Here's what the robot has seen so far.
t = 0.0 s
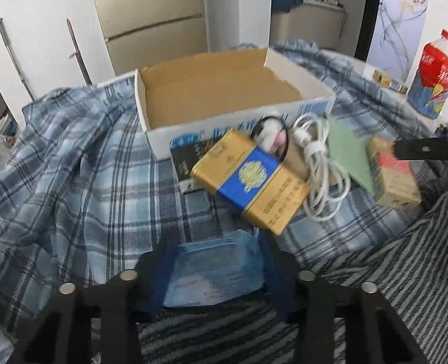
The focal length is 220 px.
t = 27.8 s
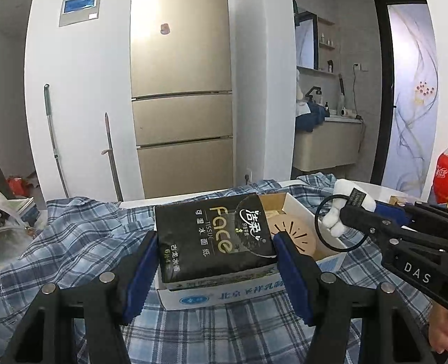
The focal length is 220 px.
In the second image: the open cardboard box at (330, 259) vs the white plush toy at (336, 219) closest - the white plush toy
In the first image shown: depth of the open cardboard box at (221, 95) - 30.2 centimeters
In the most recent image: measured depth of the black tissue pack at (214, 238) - 11.4 centimeters
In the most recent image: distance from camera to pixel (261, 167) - 146.9 centimeters
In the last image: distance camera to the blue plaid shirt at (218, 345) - 16.9 centimeters
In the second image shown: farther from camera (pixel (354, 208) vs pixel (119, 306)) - pixel (354, 208)
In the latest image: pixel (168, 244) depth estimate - 11.0 centimeters
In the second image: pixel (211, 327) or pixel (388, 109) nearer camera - pixel (211, 327)
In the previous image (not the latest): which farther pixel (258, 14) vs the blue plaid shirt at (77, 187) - pixel (258, 14)
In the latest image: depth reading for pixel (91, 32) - 104.8 centimeters
